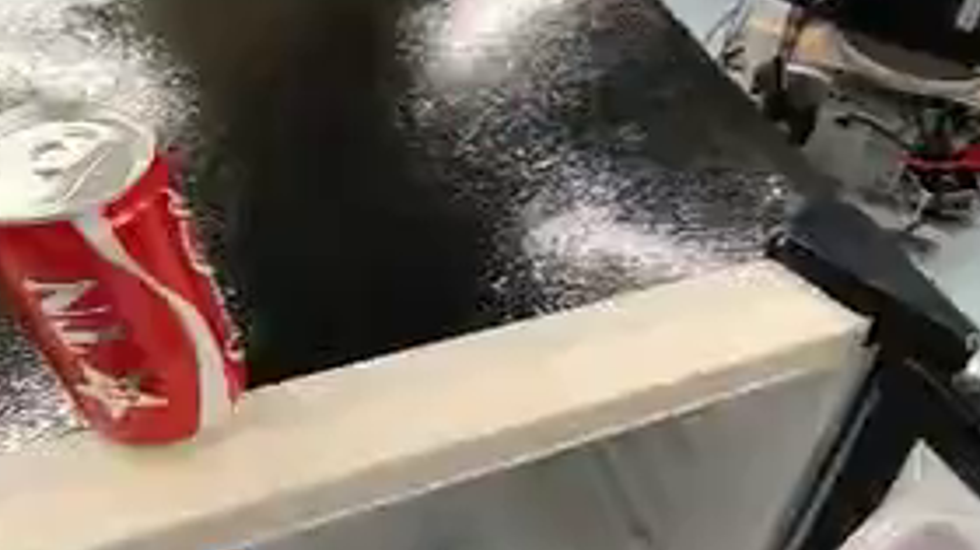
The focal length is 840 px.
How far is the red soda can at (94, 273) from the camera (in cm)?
26.0
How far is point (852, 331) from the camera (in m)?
0.36
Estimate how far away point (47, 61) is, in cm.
45.0
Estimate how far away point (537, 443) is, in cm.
32.7
